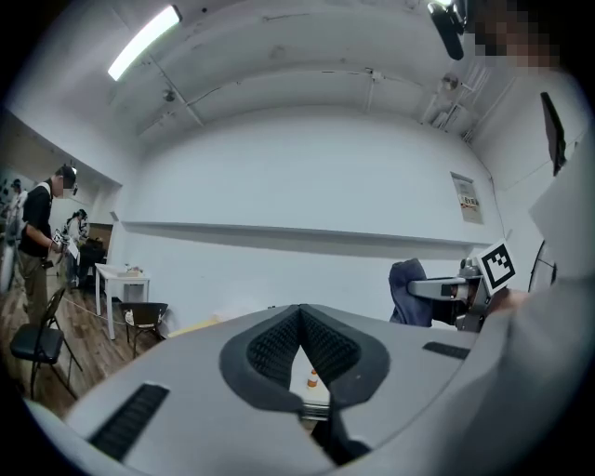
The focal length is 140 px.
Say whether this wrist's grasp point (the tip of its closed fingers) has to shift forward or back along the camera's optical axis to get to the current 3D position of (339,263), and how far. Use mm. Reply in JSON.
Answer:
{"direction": "forward", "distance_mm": 946}

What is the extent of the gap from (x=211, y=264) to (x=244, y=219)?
1.870 feet

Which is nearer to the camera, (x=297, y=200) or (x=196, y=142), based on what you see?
(x=297, y=200)

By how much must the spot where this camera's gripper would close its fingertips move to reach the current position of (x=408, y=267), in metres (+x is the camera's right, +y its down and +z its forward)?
(0.192, 0.000, 0.104)

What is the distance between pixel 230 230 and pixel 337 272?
1009 mm

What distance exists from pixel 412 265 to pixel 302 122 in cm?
164.6

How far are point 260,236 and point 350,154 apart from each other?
1.063 m

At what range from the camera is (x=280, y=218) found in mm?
1021

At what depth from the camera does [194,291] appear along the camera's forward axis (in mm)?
1154

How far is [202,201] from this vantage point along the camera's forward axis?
45.70 inches

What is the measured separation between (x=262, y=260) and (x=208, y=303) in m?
0.688

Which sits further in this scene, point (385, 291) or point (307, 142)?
point (307, 142)

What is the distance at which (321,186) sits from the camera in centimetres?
104.1

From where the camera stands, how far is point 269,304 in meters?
1.059

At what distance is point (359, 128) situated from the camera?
1140 mm

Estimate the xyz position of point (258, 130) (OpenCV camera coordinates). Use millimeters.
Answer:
(-430, -1176, 1286)

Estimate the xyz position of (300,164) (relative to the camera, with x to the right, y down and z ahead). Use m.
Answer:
(0.021, -0.630, 1.112)

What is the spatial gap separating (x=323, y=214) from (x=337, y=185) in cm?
26.9

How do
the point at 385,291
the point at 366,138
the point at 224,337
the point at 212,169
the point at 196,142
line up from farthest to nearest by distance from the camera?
the point at 196,142
the point at 212,169
the point at 366,138
the point at 385,291
the point at 224,337

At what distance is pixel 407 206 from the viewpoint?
92.5cm

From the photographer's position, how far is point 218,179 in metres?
1.191

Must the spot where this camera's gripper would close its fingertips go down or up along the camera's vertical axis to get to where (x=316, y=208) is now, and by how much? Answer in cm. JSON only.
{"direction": "up", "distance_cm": 26.7}

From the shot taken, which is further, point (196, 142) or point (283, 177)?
point (196, 142)

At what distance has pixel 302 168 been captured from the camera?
1.098 metres

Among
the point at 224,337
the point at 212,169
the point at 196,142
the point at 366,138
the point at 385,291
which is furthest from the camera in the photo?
the point at 196,142

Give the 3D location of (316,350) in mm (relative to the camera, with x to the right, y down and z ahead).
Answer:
(13, 80, 83)

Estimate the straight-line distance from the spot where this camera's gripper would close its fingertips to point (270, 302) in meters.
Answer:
1.086
